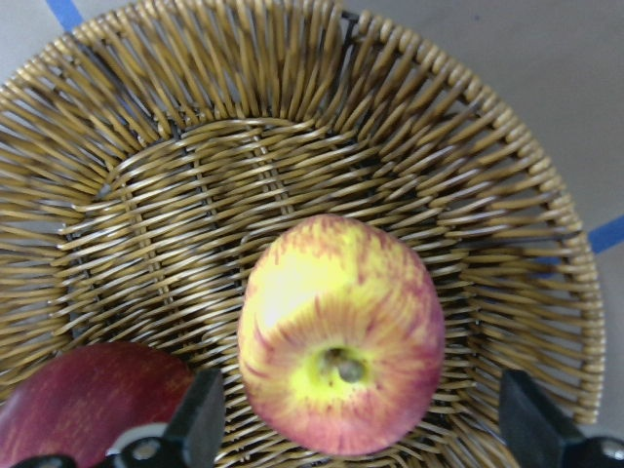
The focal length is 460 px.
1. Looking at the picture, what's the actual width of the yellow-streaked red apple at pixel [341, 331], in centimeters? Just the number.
7.0
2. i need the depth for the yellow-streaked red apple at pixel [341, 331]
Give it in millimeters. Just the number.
141
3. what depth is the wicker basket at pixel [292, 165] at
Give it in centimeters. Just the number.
19.1
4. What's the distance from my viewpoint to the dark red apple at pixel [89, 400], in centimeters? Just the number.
15.8
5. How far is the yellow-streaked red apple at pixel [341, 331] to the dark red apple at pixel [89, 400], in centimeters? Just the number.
9.3
